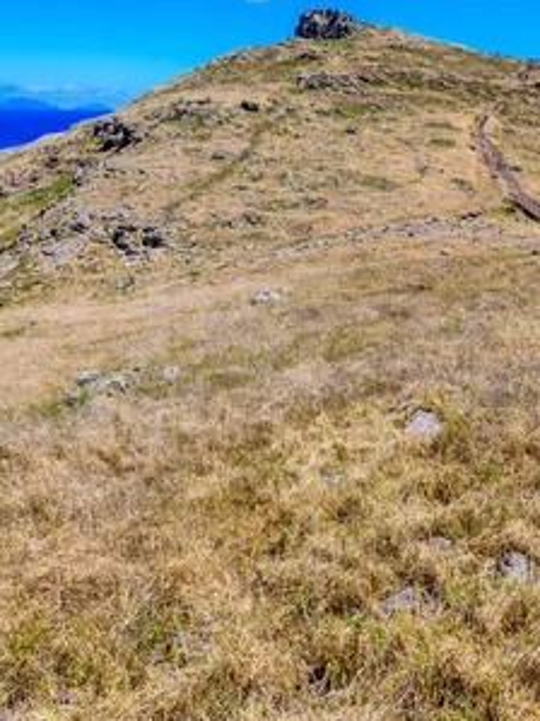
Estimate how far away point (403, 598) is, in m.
5.914
